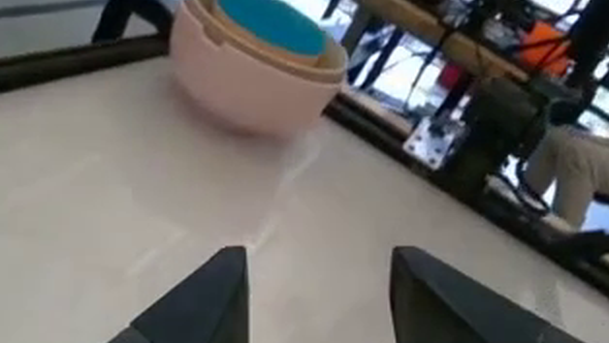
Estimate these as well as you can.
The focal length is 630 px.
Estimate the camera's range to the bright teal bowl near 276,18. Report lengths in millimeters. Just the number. 637
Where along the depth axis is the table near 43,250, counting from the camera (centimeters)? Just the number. 36.5
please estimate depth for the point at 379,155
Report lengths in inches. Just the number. 30.6
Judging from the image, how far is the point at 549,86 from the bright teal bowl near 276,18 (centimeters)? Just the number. 32.5
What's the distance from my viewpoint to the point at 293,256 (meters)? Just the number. 0.495
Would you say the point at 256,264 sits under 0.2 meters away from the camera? no
